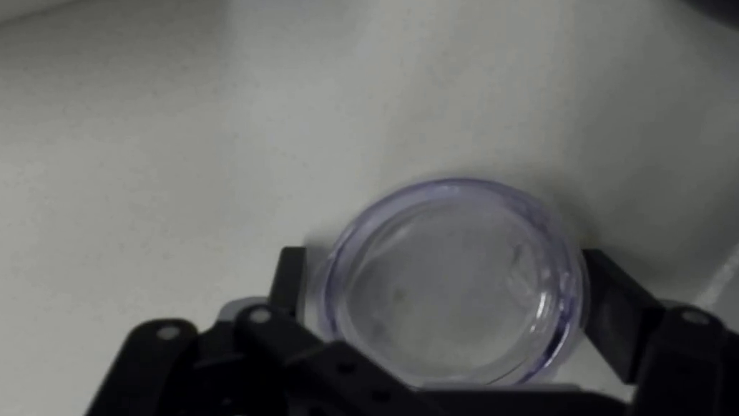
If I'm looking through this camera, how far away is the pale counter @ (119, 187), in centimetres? 15.3cm.
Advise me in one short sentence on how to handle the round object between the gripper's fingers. Grip it gently by its opposite sides so the clear plastic doesn't crack or slip.
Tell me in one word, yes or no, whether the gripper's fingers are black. Yes
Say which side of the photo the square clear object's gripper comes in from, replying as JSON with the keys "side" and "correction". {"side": "bottom", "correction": "The clear object is round, not square."}
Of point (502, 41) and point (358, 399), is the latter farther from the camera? No.
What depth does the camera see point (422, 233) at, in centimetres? 16.0cm.
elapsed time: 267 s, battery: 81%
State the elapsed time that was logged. 267 seconds
